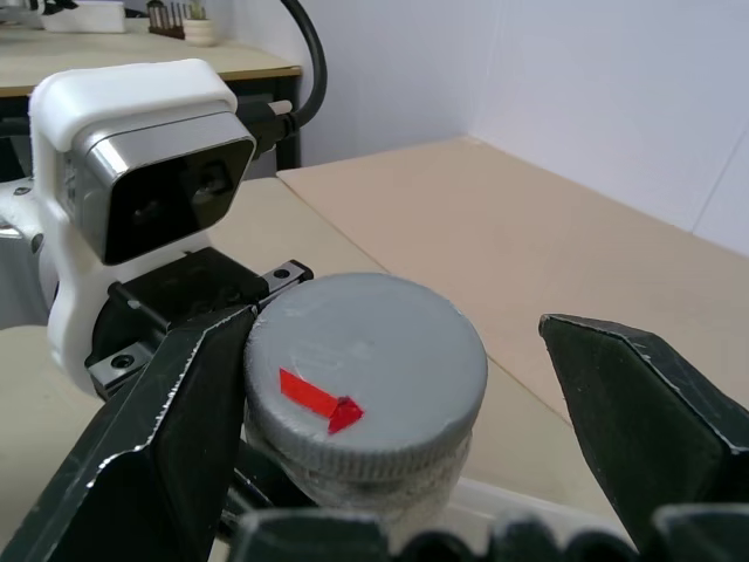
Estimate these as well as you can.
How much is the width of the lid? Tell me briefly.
Around 4.6 centimetres, I'd say.
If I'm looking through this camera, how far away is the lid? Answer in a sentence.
The depth is 8.8 centimetres.
